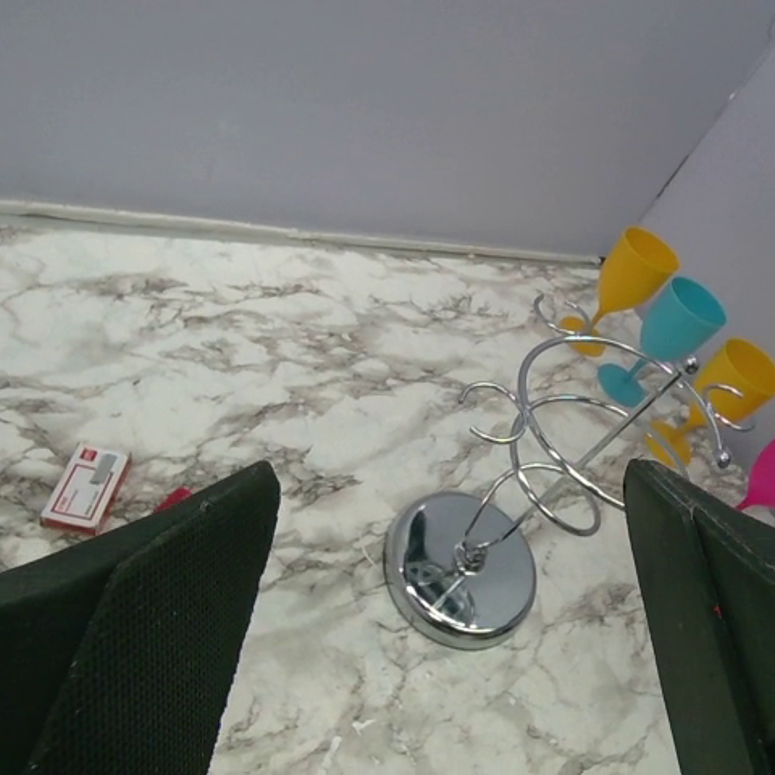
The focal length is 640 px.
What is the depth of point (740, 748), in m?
0.087
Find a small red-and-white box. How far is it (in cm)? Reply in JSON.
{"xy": [79, 501], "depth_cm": 45.7}
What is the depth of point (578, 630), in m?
0.596
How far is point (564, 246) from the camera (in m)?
1.031
